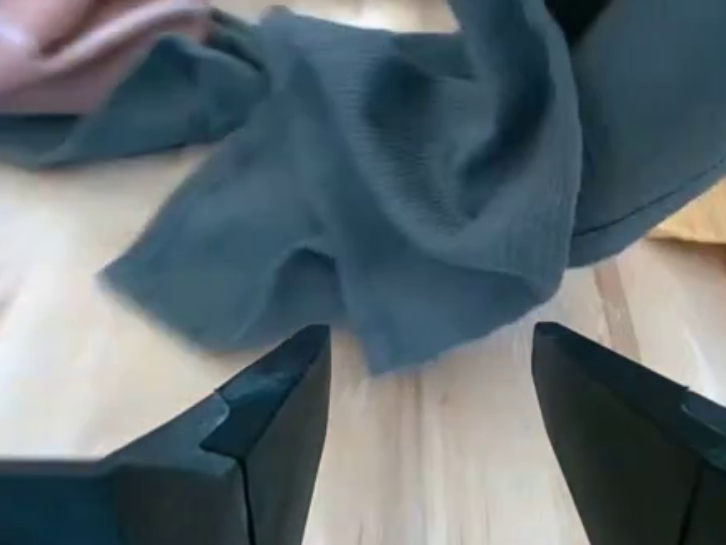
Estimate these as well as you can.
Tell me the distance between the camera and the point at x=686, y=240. 30.2 cm.
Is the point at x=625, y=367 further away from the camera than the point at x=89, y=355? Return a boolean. False
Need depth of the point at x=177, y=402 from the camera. 20.3 cm.
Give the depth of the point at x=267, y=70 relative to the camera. 26.9 cm.
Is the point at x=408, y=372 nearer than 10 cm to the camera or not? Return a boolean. False
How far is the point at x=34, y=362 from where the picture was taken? 20.3 cm.
